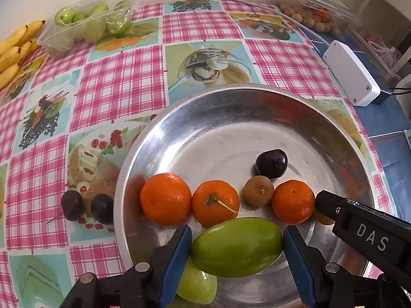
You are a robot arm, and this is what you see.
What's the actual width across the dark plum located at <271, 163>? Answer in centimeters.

About 3.0 cm

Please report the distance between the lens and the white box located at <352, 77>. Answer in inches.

About 9.5 in

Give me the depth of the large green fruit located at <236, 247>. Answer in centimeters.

About 10.1 cm

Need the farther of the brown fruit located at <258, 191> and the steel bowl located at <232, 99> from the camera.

The steel bowl

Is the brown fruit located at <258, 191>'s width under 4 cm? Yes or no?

Yes

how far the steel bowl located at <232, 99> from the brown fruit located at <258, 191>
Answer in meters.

About 0.092 m

